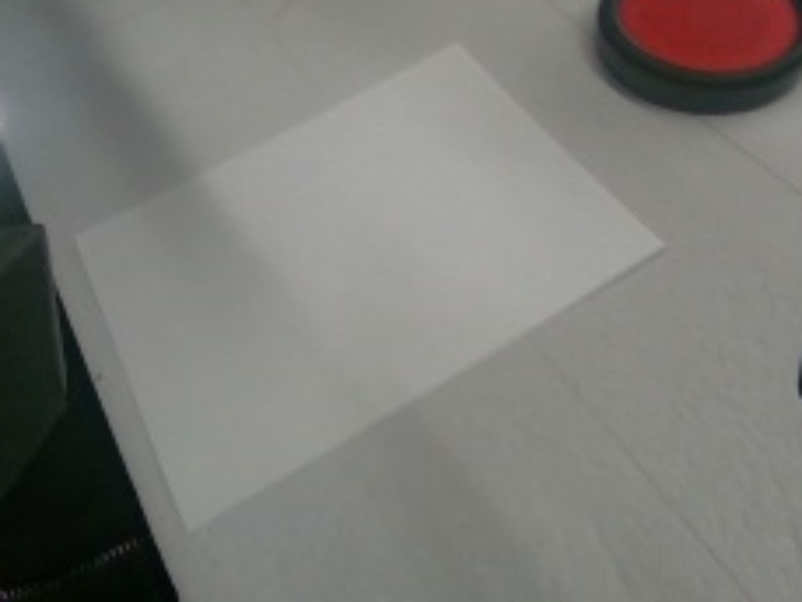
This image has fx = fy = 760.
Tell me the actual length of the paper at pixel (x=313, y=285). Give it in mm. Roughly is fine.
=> Roughly 146 mm.
